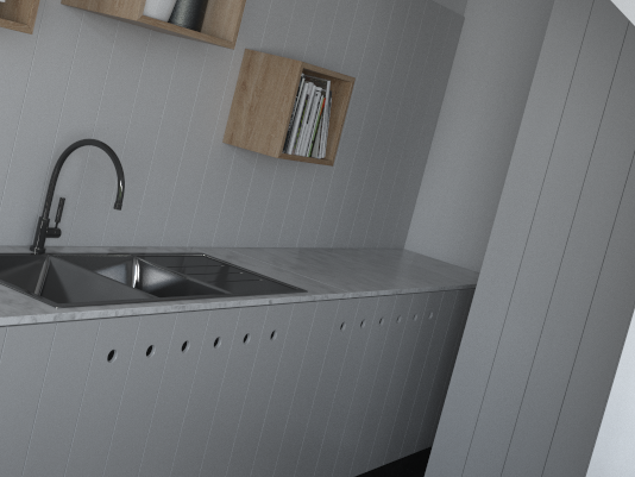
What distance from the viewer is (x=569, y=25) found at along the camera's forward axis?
4.06m

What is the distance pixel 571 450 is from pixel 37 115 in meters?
2.37

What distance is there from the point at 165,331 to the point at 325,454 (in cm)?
128

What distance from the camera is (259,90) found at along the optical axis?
3.68 m

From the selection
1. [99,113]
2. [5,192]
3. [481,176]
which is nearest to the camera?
[5,192]

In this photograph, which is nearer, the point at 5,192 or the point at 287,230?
the point at 5,192

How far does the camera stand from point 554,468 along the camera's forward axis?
13.4ft

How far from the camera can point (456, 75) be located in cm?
522

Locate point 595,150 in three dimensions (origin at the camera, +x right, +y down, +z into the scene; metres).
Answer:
(1.05, -0.34, 4.01)

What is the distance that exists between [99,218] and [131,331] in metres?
0.74

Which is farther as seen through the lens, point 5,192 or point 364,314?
point 364,314

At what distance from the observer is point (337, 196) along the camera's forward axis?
181 inches

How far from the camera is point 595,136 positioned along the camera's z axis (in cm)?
401

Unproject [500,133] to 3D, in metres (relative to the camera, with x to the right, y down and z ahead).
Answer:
(0.88, -0.51, 5.11)

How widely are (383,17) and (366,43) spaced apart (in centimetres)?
16

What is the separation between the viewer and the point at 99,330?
8.40 ft

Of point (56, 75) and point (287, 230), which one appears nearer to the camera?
point (56, 75)

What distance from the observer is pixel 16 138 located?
2.92 metres

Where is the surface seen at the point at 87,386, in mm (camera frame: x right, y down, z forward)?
(-565, 362, 2582)

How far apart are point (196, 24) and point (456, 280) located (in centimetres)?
202

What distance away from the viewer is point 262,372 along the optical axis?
3301 mm

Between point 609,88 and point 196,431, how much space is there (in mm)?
2053

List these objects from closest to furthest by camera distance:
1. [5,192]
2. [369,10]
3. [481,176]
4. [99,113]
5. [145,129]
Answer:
[5,192] → [99,113] → [145,129] → [369,10] → [481,176]
